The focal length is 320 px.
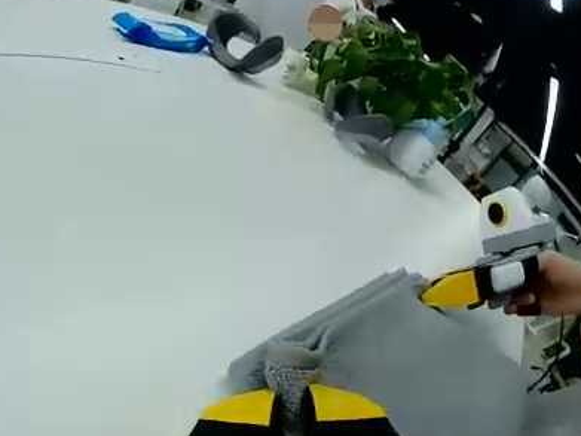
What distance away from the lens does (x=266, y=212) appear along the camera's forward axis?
24.7 cm

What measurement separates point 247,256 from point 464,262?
429 millimetres

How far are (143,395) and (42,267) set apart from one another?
0.07 meters

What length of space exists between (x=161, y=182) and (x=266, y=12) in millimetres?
3378

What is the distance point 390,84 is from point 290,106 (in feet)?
0.70

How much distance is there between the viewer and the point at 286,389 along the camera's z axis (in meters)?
0.11

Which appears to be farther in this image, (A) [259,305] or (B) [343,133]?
(B) [343,133]

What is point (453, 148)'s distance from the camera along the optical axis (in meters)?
1.79

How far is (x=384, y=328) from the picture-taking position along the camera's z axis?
0.610ft

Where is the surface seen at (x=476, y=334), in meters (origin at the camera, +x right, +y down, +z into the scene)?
(0.214, 0.130, 0.298)

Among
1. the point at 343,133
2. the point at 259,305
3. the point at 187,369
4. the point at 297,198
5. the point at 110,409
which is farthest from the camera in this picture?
the point at 343,133

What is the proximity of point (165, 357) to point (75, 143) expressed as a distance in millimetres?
161

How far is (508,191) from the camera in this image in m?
0.27

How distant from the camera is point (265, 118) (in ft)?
1.40

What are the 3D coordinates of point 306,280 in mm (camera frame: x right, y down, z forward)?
(11, 42, 211)

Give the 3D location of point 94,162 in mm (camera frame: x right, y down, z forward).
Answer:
(-130, -39, 178)

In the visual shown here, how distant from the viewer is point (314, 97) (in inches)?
28.90

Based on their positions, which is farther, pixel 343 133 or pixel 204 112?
pixel 343 133

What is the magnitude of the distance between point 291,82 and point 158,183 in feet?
1.90

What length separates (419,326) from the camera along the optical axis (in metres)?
0.21

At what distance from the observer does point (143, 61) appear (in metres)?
0.36

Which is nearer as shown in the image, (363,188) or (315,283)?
(315,283)

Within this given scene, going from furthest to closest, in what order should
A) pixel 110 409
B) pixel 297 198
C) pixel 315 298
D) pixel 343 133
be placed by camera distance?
pixel 343 133, pixel 297 198, pixel 315 298, pixel 110 409
